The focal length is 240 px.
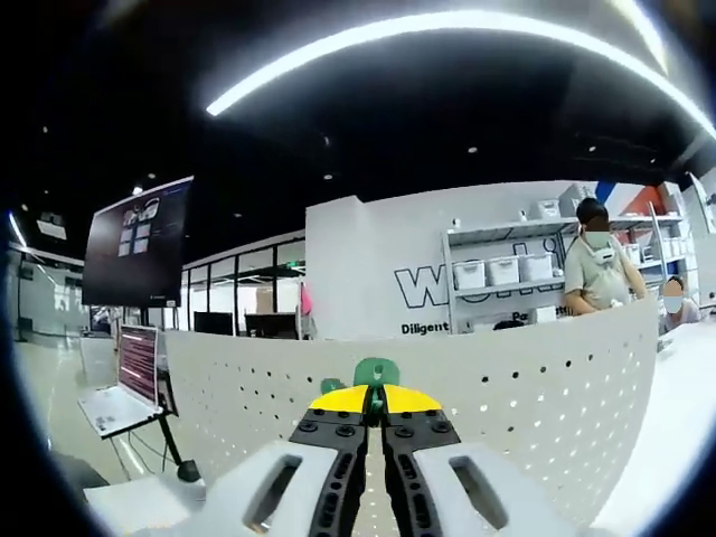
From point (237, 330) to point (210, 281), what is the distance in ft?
5.039

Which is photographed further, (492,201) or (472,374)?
(492,201)

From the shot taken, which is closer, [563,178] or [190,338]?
[190,338]

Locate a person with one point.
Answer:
[595,269]

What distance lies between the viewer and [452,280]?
1916 millimetres

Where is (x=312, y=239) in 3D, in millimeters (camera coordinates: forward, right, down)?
(2948, -762, -446)

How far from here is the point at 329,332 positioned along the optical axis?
2672mm

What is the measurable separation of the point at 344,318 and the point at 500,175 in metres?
2.641

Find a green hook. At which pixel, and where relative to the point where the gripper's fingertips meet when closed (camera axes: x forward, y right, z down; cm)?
(376,370), offset (-0.8, -0.9, -0.4)

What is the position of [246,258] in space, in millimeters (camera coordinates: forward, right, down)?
(4196, -2470, -312)

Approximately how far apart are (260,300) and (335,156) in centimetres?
285.7

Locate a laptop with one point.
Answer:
(123, 380)

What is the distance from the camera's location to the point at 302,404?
7.78 inches

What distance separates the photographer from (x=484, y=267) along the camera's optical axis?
6.496 feet

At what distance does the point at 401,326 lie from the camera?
2637mm

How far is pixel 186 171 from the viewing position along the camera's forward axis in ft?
6.516

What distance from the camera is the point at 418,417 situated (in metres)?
0.077

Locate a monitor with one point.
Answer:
(137, 241)

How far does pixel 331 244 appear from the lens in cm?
286.6

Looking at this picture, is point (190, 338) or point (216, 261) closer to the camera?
point (190, 338)

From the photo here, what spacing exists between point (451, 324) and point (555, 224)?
1529 millimetres
